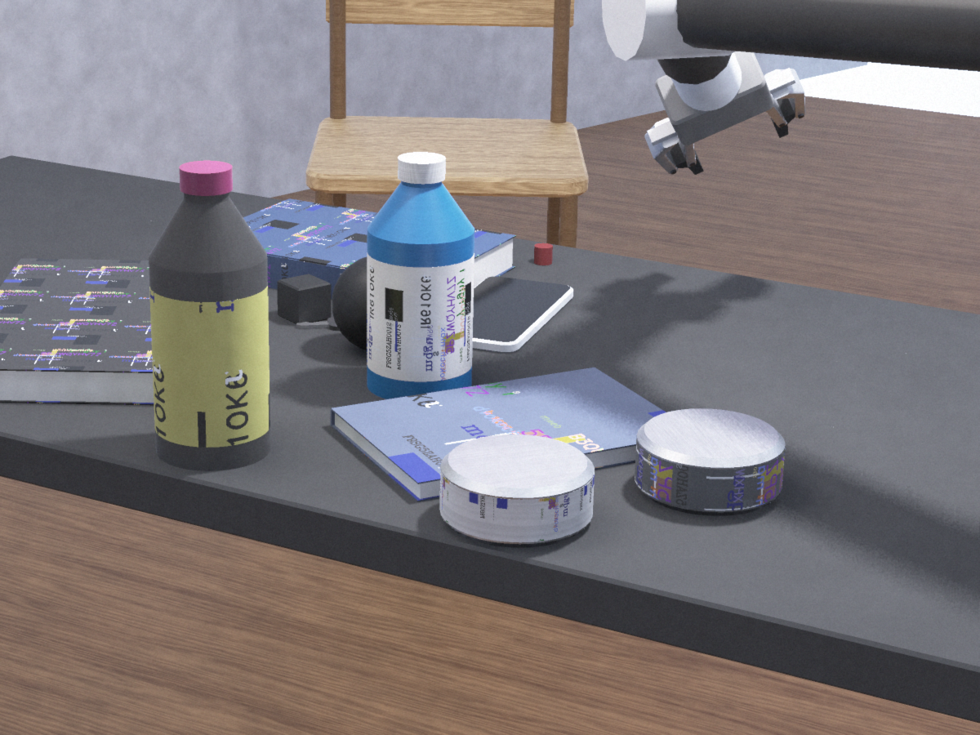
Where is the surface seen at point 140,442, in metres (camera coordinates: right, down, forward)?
(-0.211, 0.045, 1.202)

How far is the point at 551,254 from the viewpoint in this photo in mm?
1566

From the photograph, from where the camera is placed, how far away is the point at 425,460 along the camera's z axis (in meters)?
1.154

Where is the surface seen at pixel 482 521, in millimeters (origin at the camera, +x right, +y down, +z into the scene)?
(-4, 83, 1068)

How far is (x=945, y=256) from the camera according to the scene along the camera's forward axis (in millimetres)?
4347

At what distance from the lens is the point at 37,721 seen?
2.394 m

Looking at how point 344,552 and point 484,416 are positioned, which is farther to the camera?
point 484,416

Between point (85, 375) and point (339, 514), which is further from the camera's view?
point (85, 375)

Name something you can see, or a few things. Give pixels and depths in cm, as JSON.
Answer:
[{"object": "can", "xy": [709, 461], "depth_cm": 110.5}]

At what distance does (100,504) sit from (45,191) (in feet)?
4.338

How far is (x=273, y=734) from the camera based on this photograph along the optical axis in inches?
93.58

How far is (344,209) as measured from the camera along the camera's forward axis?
160.9cm

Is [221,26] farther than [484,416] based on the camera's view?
Yes

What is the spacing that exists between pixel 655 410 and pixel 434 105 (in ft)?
12.559

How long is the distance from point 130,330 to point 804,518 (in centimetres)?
47.8

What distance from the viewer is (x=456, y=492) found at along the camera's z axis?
1074mm

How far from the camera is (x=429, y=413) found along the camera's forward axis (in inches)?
48.20

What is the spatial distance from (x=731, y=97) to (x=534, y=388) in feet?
0.830
